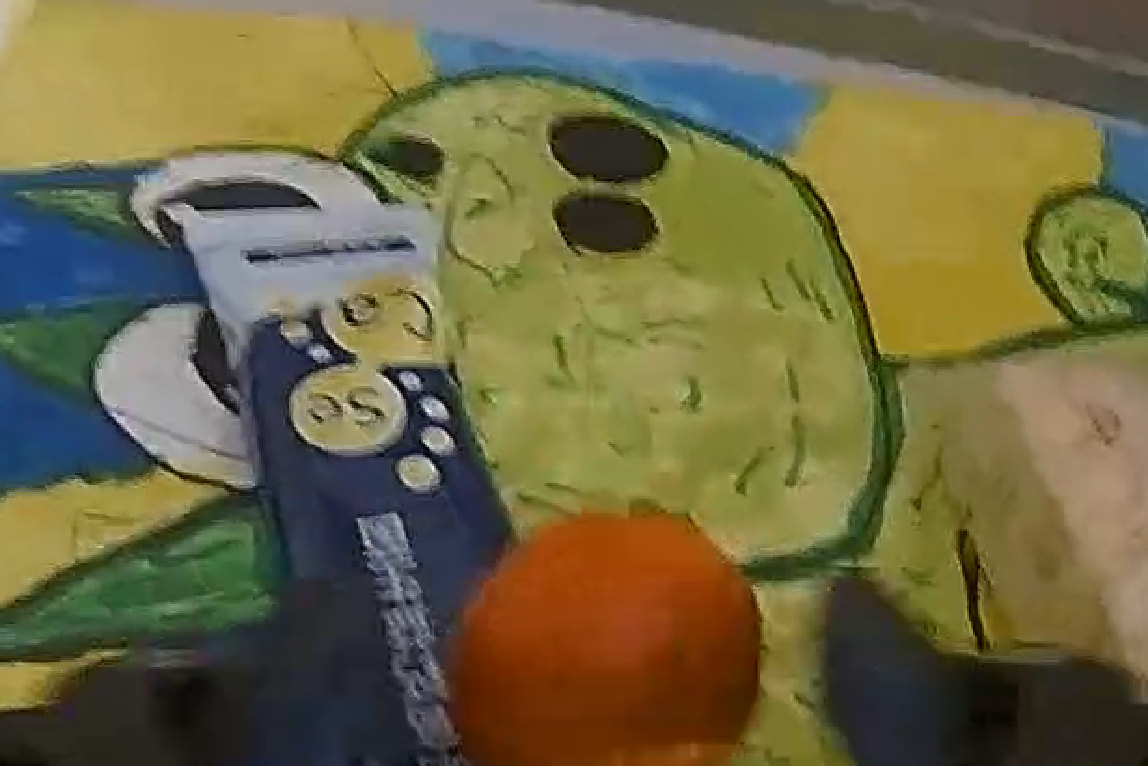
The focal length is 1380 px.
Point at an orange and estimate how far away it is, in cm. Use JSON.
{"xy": [606, 645], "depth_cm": 13.4}
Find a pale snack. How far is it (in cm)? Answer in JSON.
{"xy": [1115, 535], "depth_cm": 18.3}
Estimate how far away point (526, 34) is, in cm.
30.0
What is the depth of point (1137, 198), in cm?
29.4
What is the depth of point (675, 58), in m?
0.30
